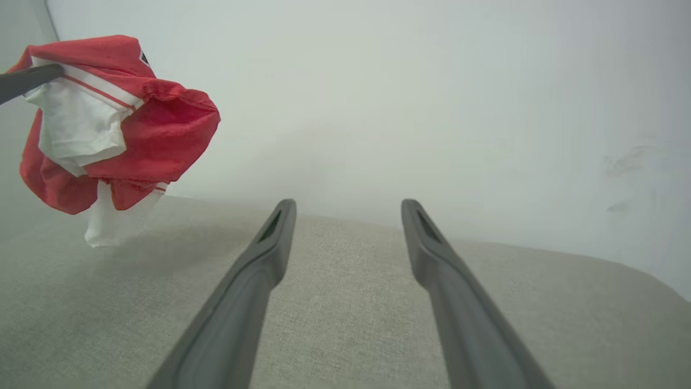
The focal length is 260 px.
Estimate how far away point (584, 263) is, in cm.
38.8
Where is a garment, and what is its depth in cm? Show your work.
Position in the image: (123, 128)
Edges: (109, 36), (126, 209)
Apparent size = √((126 - 109)² + (209 - 36)²) = 174 px
Real size ≈ 17.5 cm
Distance from the camera = focal length · real size / apparent size = 260 · 17.5 / 174 = 26.1 cm
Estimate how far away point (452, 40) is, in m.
0.48
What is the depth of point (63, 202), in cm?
25.2
